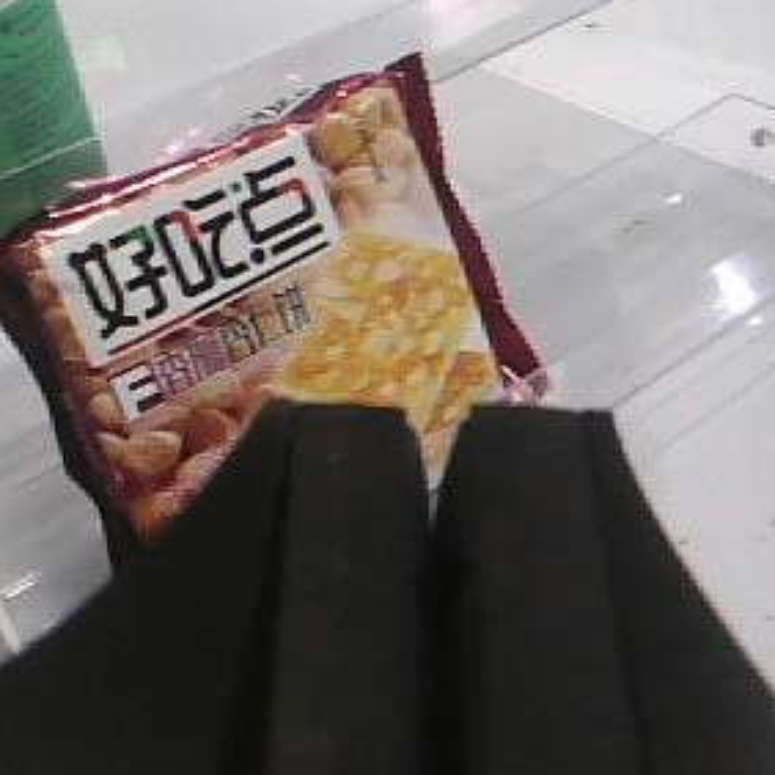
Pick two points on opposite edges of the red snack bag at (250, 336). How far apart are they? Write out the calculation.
True size: about 13.5 cm
Edges: (55, 419), (477, 241)
Size in the image = sqrt((477 - 55)^2 + (419 - 241)^2) = 458 px
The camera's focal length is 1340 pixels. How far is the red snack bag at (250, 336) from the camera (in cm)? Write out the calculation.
Depth = focal length * true size / size in the image = 1340 * 13.5 / 458 = 39.5 cm
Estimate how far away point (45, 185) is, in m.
0.371
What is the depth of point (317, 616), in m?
0.086
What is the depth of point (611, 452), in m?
0.107
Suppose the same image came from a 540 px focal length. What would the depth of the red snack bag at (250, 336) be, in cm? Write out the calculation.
Depth = focal length * true size / size in the image = 540 * 13.5 / 458 = 15.9 cm
